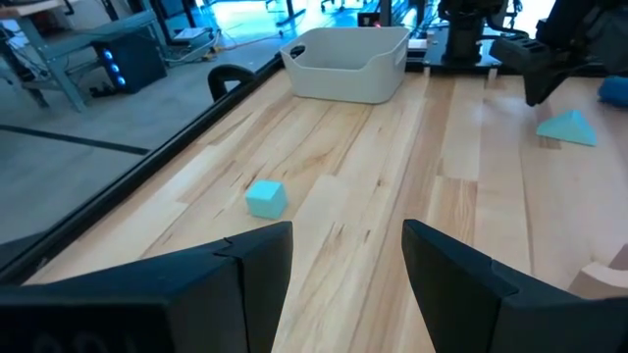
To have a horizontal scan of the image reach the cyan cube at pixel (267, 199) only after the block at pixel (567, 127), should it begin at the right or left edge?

Right

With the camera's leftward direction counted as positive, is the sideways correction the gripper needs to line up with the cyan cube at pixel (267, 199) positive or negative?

Positive

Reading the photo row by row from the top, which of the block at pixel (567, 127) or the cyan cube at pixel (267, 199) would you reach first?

The block

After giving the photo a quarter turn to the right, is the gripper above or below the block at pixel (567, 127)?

Above

